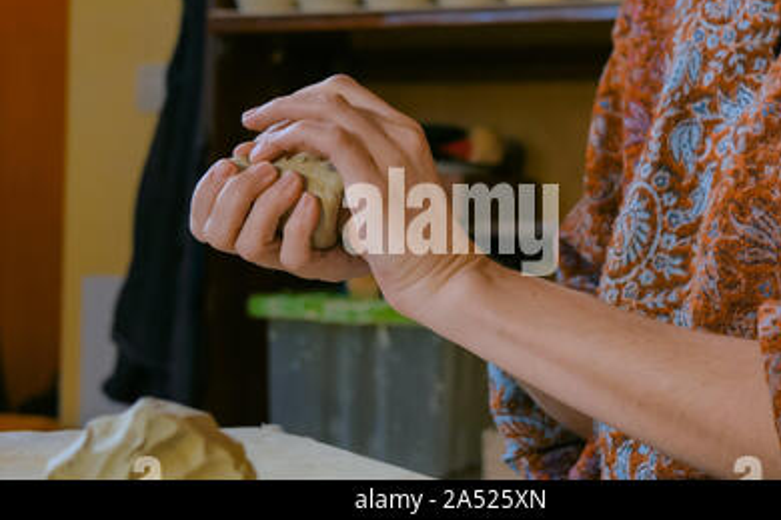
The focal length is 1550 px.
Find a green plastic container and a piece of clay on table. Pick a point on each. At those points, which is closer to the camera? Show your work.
Green plastic container: pixel (373, 383), depth ≈ 292.3 cm
Piece of clay on table: pixel (153, 447), depth ≈ 107.5 cm
Compare the depths: 107.5 < 292.3
Closer: piece of clay on table
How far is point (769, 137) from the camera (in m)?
1.36
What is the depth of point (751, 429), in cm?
112.5
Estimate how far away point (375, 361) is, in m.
2.92
